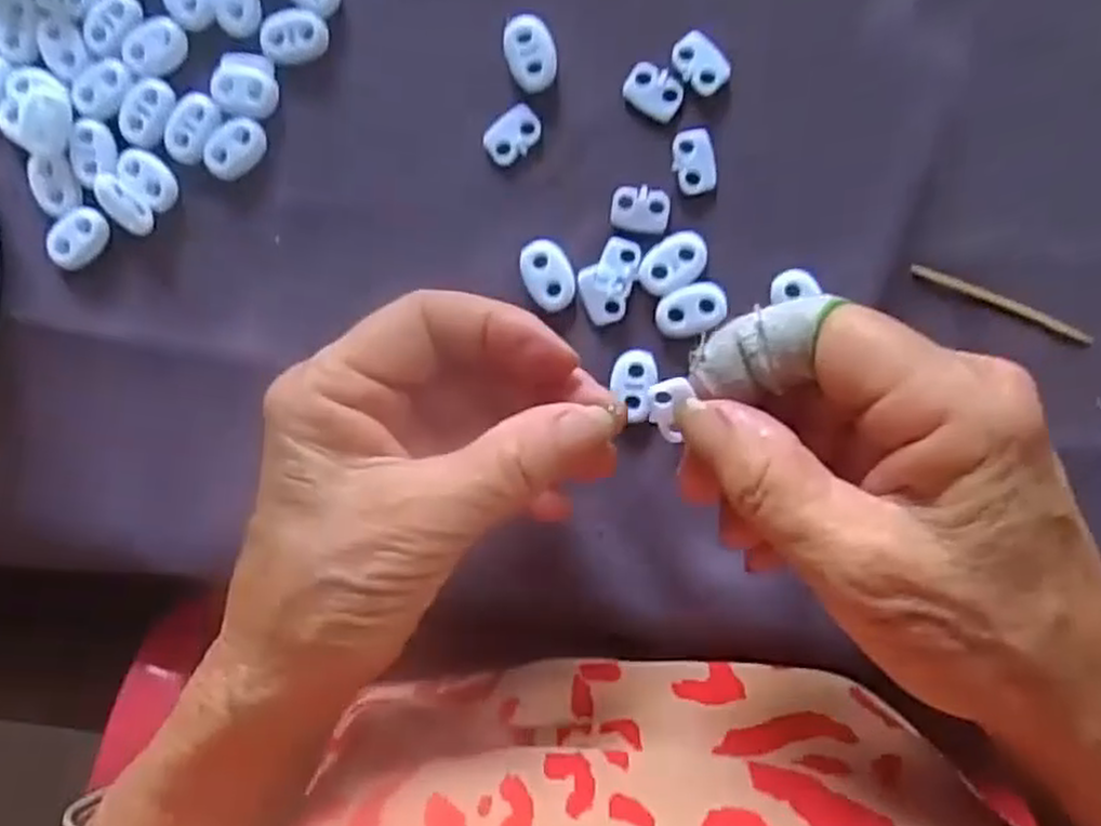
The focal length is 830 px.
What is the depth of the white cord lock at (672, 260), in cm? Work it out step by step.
Opposite edges: (639, 282), (706, 244)
Real span ~ 2.5 cm
Apparent span = sqrt((706 - 639)**2 + (282 - 244)**2) = 77 px
Distance from the camera = focal length * real span / apparent span = 830 * 2.5 / 77 = 26.9 cm
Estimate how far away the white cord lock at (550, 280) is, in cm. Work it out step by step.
Opposite edges: (546, 239), (547, 313)
Real span ~ 2.4 cm
Apparent span = sqrt((547 - 546)**2 + (313 - 239)**2) = 74 px
Distance from the camera = focal length * real span / apparent span = 830 * 2.4 / 74 = 26.9 cm
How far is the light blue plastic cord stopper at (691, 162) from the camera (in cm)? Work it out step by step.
Opposite edges: (694, 128), (694, 196)
Real span ~ 2.2 cm
Apparent span = 196 - 128 = 68 px
Distance from the camera = focal length * real span / apparent span = 830 * 2.2 / 68 = 26.9 cm
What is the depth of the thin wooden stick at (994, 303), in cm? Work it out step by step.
Opposite edges: (910, 266), (1092, 342)
Real span ~ 6.2 cm
Apparent span = sqrt((1092 - 910)**2 + (342 - 266)**2) = 197 px
Distance from the camera = focal length * real span / apparent span = 830 * 6.2 / 197 = 26.1 cm
